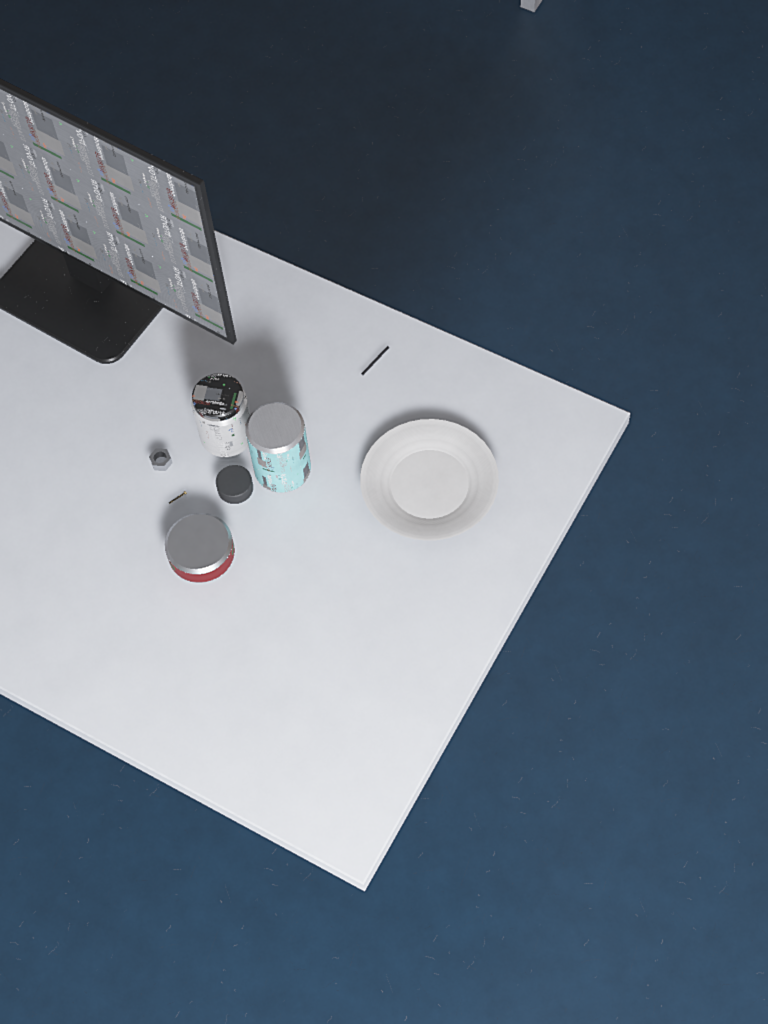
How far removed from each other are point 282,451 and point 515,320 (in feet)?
4.645

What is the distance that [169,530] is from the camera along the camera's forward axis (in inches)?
84.05

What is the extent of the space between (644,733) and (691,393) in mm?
714

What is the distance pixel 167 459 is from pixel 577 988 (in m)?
1.203

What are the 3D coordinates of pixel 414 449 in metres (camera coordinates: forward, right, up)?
(2.206, 0.040, 0.081)

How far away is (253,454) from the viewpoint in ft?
6.971

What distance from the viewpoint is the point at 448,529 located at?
214.1 cm

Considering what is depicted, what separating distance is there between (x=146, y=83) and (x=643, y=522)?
4.920ft

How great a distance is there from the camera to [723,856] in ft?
9.507

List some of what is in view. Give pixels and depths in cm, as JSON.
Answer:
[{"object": "plate", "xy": [429, 479], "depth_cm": 218.7}, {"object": "jar", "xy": [221, 414], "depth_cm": 212.7}]

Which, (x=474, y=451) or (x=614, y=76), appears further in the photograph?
(x=614, y=76)

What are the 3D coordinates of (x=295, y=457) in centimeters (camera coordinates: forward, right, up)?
(212.2, -11.0, 6.8)

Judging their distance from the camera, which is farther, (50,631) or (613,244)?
(613,244)

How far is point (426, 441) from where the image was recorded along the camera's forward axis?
2.208 meters

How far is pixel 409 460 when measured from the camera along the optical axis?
220.1 cm

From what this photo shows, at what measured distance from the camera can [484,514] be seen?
2145 millimetres

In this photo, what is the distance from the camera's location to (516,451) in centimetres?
220.6
